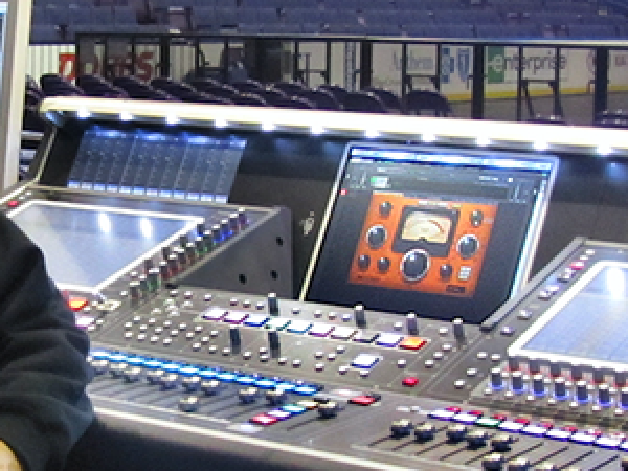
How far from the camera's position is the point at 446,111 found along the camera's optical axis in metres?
8.66

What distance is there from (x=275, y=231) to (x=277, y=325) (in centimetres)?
28

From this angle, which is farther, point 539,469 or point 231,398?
point 231,398

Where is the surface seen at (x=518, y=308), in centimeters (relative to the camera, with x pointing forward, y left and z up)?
(209, -29, -10)

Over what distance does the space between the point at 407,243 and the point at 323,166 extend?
239 mm

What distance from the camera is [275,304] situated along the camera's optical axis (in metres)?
2.24

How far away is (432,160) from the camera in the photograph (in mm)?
2373

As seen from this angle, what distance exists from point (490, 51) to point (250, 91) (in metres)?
5.44

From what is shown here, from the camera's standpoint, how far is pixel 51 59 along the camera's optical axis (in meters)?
9.99

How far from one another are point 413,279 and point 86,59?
7.19 metres

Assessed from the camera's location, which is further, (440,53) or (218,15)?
(218,15)

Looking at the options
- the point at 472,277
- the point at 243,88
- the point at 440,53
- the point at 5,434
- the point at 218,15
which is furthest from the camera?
the point at 218,15

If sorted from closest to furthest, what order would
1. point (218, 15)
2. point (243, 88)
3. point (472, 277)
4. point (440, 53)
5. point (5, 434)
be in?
point (5, 434), point (472, 277), point (243, 88), point (440, 53), point (218, 15)

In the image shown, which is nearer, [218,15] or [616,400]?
[616,400]

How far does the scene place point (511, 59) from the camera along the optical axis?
37.5 ft

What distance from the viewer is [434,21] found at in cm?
1590

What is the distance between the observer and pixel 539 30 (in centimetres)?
1703

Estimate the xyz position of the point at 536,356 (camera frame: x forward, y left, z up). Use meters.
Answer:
(1.96, -0.29, -0.16)

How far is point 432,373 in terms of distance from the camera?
2.00 meters

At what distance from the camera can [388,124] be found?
7.95 feet

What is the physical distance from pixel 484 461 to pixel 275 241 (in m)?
0.82

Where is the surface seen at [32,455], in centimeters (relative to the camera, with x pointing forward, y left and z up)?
(161, 32, -25)

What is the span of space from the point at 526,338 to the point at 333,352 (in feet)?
0.92
